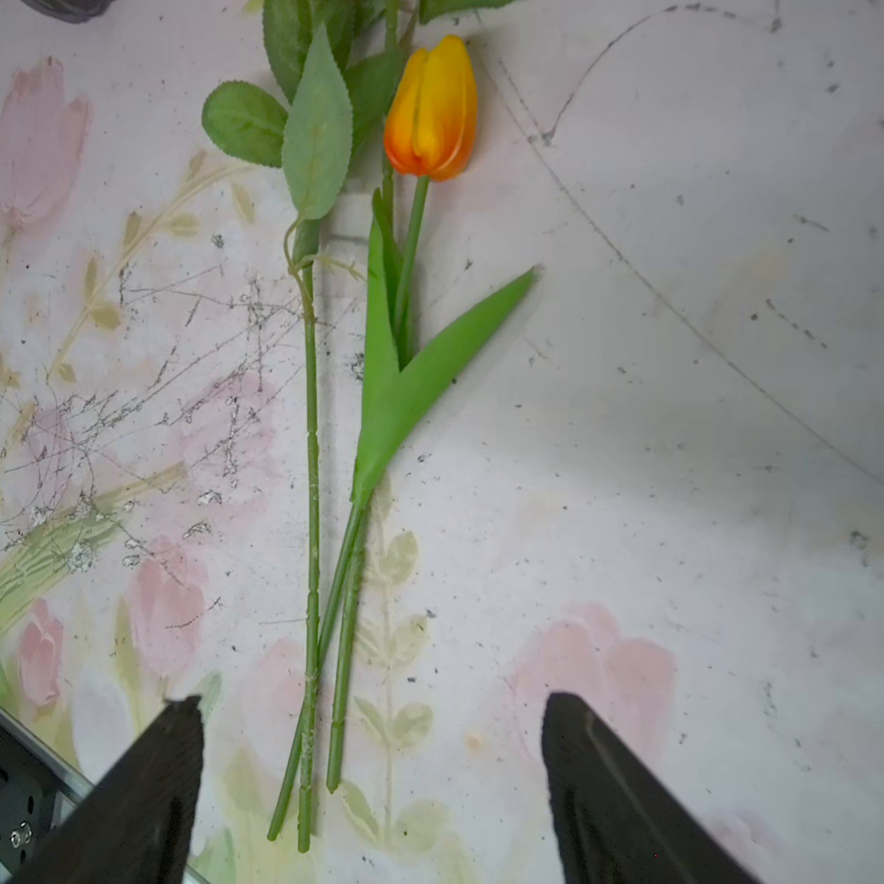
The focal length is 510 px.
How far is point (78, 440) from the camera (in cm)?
33.0
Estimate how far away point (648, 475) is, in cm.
18.0
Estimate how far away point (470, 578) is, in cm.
21.0
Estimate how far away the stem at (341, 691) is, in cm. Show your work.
True span ≈ 12.4 cm
Edge pixels: (331, 791), (361, 510)
Span in pixels = √((361 - 331)² + (791 - 510)²) = 283 px
Depth = focal length × true span / span in pixels = 510 × 12.4 / 283 = 22.3 cm
